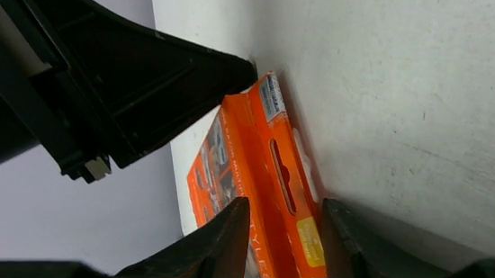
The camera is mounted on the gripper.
Query: Looking down from my wrist, is the orange pack off to my left? (Y/N)
Result: Y.
Query: What is the depth gap between the gripper fingertips and the orange pack, along the approach direction only? Give it in centimeters. No need to be exact.
Result: ~2 centimetres.
